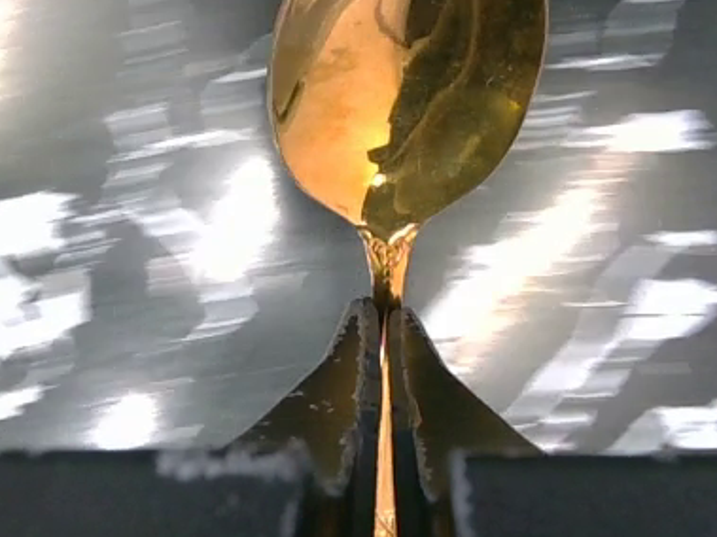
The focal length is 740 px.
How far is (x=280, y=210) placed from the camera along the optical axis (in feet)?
0.567

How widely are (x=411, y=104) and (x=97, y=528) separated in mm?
94

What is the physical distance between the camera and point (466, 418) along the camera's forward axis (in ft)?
0.288

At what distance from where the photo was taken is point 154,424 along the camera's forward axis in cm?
20.2

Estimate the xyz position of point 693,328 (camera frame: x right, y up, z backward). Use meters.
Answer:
(0.087, -0.016, -0.190)

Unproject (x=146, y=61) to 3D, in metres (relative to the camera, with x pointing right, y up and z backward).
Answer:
(-0.045, 0.044, -0.156)

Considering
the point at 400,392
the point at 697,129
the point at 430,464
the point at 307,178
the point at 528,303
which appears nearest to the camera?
the point at 430,464

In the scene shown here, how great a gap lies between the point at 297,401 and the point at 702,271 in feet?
0.422

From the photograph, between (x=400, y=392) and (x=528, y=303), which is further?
(x=528, y=303)

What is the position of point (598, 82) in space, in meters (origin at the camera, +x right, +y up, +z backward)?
(0.053, 0.041, -0.159)

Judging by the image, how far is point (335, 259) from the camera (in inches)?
7.05

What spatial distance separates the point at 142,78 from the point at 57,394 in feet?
0.291

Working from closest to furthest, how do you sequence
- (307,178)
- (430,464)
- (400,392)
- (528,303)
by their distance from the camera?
(430,464)
(400,392)
(307,178)
(528,303)

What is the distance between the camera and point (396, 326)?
5.00 inches

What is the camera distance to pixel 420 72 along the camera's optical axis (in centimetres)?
11.4

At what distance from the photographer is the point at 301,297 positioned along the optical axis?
184 millimetres

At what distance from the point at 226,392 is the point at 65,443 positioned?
0.155 feet

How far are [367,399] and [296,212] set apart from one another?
8.4 cm

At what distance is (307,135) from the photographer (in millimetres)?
119

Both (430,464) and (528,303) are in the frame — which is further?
(528,303)

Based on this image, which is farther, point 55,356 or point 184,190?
point 55,356

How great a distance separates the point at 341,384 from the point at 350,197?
0.038m

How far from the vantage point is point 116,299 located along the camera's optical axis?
0.184 meters
